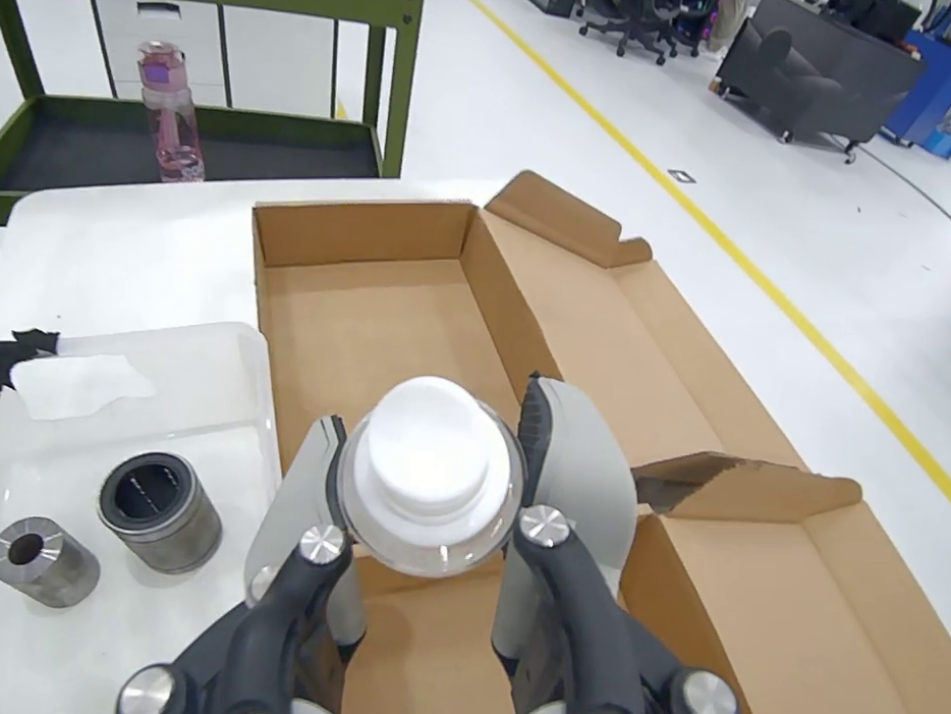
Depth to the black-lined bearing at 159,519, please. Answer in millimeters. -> I'd estimate 259 millimeters.
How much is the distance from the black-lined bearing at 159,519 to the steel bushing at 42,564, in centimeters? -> Straight line: 6.9 centimeters.
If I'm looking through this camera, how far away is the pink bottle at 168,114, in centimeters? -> The pink bottle at 168,114 sits about 74.6 centimeters away.
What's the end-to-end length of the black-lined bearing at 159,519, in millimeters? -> That's around 80 millimeters.
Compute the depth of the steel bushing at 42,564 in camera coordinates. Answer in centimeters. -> Maybe 25.4 centimeters.
